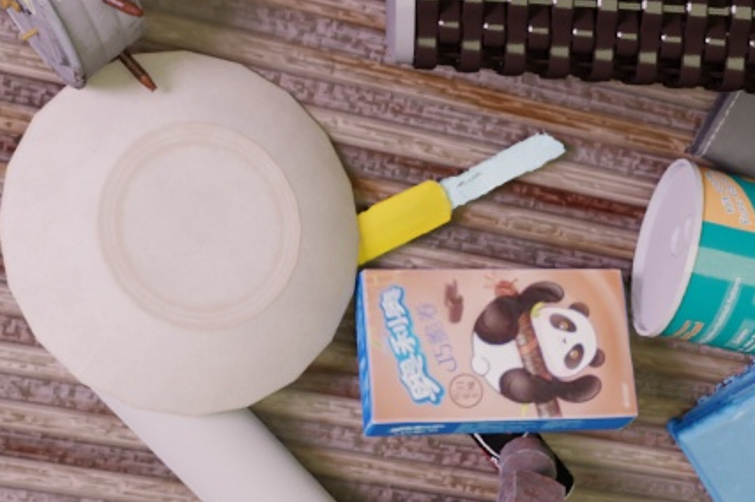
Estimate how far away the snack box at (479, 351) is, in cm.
89.7
